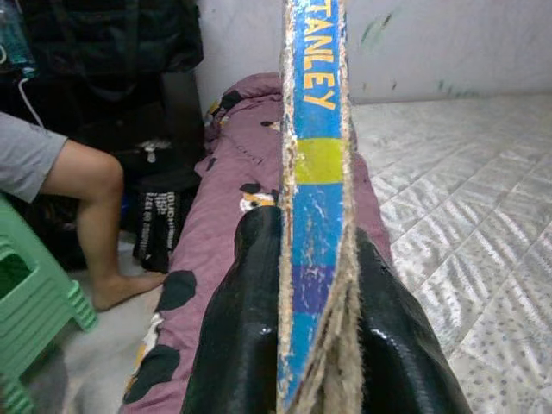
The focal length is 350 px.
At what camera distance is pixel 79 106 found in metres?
1.022

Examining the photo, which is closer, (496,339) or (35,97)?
(496,339)

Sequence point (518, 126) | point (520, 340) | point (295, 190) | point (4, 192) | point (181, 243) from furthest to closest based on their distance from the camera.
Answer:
point (518, 126) → point (4, 192) → point (181, 243) → point (520, 340) → point (295, 190)

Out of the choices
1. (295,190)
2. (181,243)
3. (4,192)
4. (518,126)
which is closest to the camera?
(295,190)

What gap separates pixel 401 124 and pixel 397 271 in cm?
71.6

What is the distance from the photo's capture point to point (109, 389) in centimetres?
83.7

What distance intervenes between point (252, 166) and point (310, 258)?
86.8 centimetres

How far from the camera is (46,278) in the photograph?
0.849 metres

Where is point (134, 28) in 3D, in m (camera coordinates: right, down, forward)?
(-0.369, -0.459, 0.888)

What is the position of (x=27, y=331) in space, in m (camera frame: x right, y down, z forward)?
(-0.584, 0.291, 0.802)

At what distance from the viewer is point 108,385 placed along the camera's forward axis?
84.2 centimetres

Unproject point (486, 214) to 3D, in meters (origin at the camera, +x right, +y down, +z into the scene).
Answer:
(0.429, 0.017, 0.710)

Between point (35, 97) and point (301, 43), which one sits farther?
point (35, 97)

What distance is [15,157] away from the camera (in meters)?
0.753

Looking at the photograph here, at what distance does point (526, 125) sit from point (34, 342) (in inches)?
59.45

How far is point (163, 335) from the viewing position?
49.9cm

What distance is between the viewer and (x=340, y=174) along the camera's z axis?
6.4 centimetres

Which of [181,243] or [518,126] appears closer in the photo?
[181,243]

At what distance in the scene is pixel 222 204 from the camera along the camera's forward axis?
787mm

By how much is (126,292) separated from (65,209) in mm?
366

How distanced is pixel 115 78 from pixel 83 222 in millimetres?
402

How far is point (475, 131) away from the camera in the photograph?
1.077 m

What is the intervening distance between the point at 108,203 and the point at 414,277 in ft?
2.459
